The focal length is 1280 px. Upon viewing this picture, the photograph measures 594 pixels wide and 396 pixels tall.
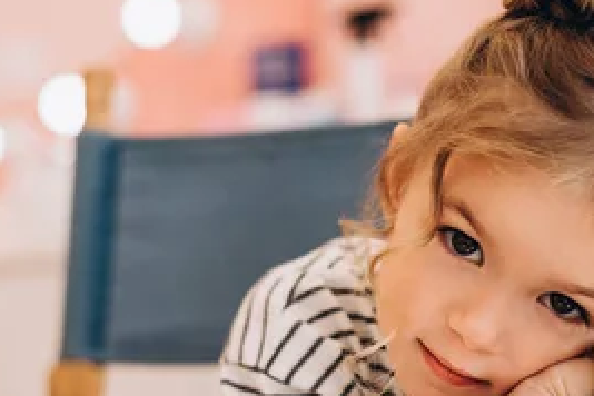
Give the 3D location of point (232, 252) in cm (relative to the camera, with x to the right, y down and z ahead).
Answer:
(-6, 5, 119)

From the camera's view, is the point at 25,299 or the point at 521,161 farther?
the point at 25,299

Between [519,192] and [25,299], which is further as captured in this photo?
[25,299]

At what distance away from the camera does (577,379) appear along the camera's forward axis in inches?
25.9

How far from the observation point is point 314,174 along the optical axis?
116cm

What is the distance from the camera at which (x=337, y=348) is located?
0.81 meters

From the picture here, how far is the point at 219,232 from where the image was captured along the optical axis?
120 centimetres

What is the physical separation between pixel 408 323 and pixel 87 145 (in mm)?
608

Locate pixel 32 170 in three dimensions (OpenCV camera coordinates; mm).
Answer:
(-384, -39, 1895)

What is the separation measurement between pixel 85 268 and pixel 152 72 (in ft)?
2.75

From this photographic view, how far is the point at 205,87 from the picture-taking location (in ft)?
6.51

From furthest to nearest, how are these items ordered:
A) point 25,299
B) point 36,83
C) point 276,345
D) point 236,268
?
1. point 36,83
2. point 25,299
3. point 236,268
4. point 276,345

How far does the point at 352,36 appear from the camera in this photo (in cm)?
166

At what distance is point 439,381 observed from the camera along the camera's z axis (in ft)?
2.29

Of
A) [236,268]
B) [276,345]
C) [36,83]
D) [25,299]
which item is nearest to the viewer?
[276,345]

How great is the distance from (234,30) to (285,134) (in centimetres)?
80

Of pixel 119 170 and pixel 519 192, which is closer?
pixel 519 192

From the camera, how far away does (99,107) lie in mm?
1239

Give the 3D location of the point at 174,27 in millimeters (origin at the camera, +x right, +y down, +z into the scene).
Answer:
(-187, -260, 2004)

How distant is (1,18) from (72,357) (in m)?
1.09

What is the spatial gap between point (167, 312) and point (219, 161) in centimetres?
15

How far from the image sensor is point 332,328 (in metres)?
0.83

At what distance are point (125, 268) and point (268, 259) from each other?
0.49ft
